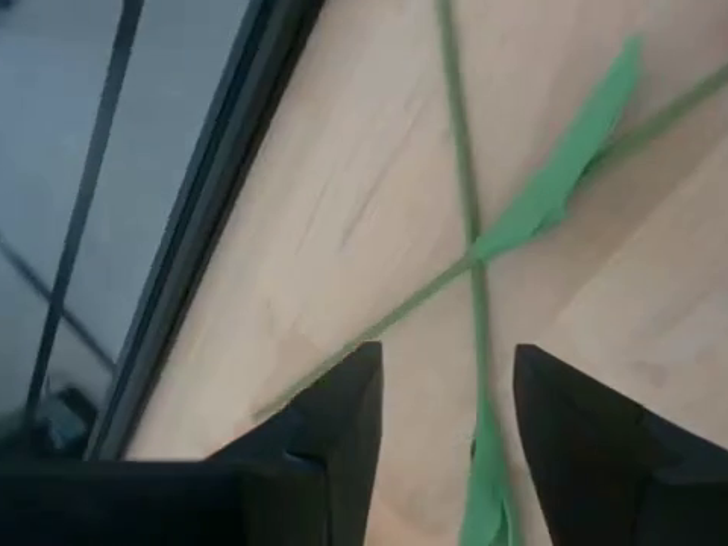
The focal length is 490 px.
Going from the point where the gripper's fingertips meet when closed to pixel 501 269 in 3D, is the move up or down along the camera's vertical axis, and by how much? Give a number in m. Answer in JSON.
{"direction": "up", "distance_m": 0.021}

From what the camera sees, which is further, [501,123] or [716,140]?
[501,123]

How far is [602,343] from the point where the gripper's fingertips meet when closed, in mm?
110

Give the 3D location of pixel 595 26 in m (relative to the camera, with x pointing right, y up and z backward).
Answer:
(0.080, 0.085, -0.163)

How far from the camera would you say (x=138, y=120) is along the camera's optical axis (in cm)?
158.2

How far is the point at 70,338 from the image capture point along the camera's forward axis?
206.3 centimetres

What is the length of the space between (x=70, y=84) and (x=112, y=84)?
20.8 centimetres

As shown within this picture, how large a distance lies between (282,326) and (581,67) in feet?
0.620

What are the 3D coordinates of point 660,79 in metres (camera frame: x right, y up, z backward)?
(0.100, 0.065, -0.157)

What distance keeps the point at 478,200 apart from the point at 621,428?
144 millimetres

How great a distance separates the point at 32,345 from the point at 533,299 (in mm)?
2567

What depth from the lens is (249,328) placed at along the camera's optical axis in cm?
28.5

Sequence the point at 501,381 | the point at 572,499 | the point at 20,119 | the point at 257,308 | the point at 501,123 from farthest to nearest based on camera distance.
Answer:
1. the point at 20,119
2. the point at 257,308
3. the point at 501,381
4. the point at 501,123
5. the point at 572,499

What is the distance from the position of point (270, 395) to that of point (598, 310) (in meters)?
0.187

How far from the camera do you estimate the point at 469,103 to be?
192mm

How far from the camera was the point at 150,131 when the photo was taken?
1.568m

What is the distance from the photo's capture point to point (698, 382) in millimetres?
173

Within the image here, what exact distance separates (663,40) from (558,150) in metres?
0.048

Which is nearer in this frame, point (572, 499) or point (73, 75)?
point (572, 499)

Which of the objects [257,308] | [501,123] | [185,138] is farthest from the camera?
[185,138]

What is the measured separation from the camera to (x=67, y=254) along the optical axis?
6.342ft

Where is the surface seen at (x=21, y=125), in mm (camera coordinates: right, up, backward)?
(-1227, 533, -1876)

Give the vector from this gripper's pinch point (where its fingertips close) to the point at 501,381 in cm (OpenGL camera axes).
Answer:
(4.1, -2.9, -10.6)

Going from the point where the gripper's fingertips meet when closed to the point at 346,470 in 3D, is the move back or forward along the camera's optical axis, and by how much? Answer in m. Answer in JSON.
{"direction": "back", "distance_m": 0.040}

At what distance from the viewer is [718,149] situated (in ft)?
0.503

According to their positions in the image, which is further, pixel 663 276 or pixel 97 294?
pixel 97 294

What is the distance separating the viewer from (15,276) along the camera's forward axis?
2.174m
